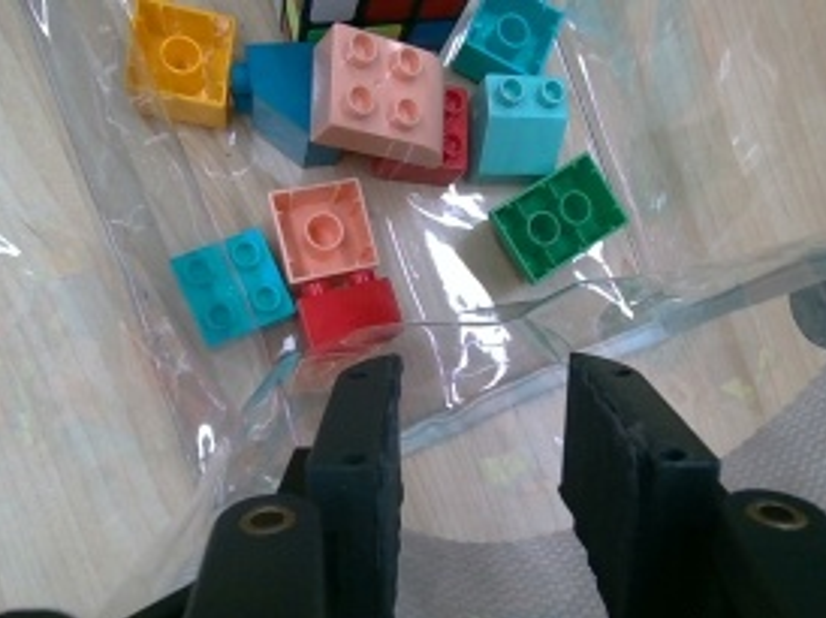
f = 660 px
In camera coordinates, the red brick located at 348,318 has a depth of 22 cm.
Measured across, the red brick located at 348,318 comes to 3 cm.
